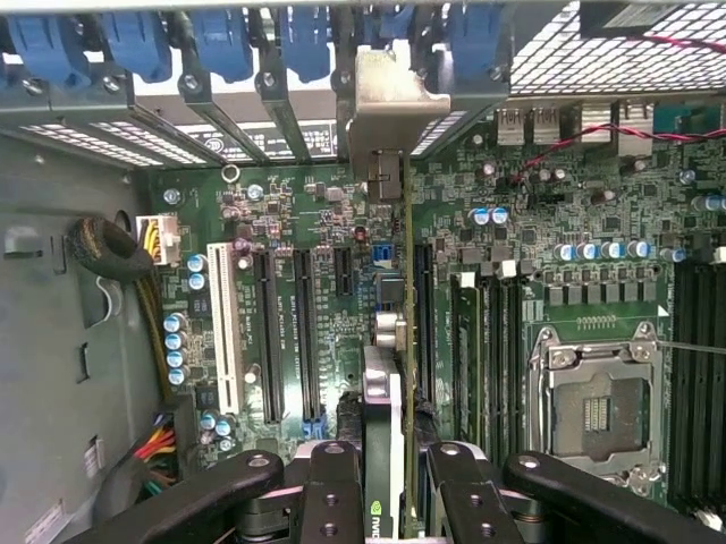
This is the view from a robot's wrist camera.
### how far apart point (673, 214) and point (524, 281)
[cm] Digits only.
9.4

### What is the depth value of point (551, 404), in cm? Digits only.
24.3

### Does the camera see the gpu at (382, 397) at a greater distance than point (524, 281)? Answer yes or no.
no

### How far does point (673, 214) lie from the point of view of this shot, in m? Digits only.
0.238

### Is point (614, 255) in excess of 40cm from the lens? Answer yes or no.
no

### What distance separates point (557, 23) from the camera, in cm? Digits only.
12.4

